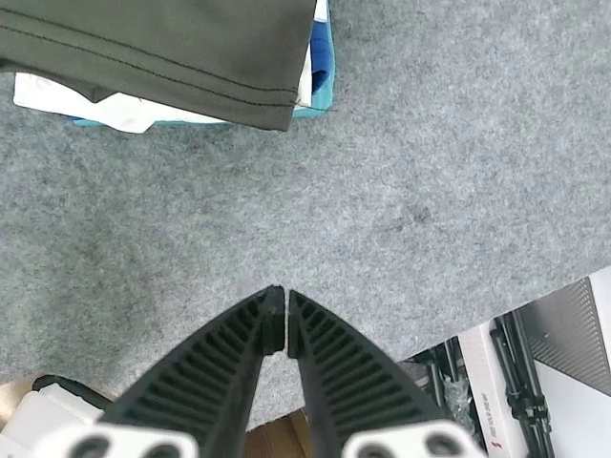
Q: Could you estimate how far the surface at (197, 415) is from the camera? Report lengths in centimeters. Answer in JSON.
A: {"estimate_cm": 8.3}
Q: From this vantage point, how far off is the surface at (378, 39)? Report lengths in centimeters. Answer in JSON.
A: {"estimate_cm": 28.4}
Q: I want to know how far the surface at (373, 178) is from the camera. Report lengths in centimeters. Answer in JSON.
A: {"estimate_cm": 29.9}
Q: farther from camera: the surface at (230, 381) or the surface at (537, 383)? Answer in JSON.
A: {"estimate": "surface at (537, 383)"}
